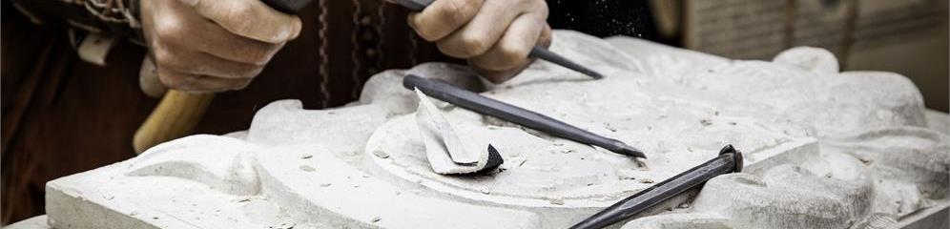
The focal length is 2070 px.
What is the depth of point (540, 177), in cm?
134.3
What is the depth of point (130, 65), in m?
1.77
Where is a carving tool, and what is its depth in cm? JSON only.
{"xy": [515, 114], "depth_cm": 146.3}
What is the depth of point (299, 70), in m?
1.71
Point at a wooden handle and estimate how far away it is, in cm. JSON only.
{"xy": [172, 118], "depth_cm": 166.4}
